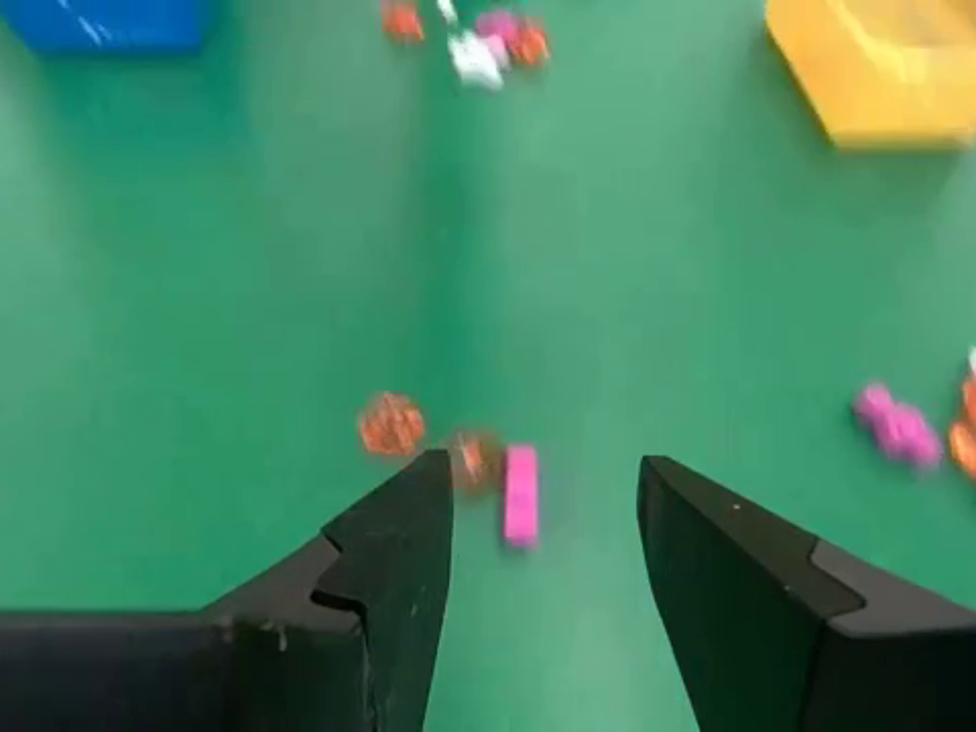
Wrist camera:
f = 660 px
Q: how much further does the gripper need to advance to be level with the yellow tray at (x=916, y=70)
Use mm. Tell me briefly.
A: About 265 millimeters.
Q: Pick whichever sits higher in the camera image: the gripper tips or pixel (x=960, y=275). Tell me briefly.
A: Pixel (x=960, y=275) is higher in the camera image.
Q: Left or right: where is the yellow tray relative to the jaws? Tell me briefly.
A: right
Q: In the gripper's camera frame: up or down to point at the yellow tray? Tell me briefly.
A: Camera frame says up.
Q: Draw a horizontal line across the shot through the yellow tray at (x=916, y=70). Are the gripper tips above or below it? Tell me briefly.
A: In the shot, the gripper tips are below the yellow tray at (x=916, y=70).
